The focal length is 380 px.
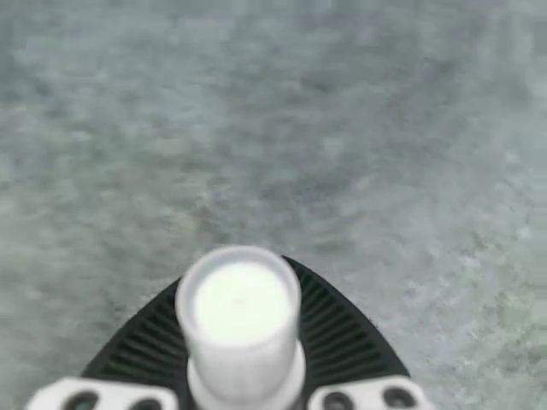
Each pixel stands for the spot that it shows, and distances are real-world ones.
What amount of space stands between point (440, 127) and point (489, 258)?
63mm

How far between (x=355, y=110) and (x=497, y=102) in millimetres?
55

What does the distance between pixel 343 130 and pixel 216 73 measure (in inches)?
1.99

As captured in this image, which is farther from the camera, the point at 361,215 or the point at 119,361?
the point at 361,215

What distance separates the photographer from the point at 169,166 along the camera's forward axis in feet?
0.472

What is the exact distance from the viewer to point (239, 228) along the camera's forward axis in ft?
0.503

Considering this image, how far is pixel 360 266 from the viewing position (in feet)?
0.534

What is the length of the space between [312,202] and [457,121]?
0.063 metres

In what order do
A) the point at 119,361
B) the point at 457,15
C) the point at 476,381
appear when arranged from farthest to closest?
the point at 476,381 → the point at 457,15 → the point at 119,361

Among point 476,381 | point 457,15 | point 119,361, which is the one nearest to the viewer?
point 119,361

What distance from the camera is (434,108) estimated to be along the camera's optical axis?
0.146 m

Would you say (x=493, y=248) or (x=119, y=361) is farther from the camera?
(x=493, y=248)

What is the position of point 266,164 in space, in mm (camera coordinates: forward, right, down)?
(147, -6, -16)

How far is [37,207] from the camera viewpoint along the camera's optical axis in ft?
0.473

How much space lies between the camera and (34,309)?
6.16 inches

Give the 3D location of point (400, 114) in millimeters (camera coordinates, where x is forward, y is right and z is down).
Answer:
(146, 45, -35)

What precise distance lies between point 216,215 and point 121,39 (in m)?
0.069

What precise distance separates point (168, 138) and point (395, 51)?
0.088m

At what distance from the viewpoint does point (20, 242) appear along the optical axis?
0.485 ft

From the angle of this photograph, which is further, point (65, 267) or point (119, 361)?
point (65, 267)

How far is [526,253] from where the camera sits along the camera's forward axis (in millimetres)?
167

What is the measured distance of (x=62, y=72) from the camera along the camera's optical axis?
0.432ft

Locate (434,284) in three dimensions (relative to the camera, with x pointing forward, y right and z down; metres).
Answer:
(0.168, 0.067, 0.034)
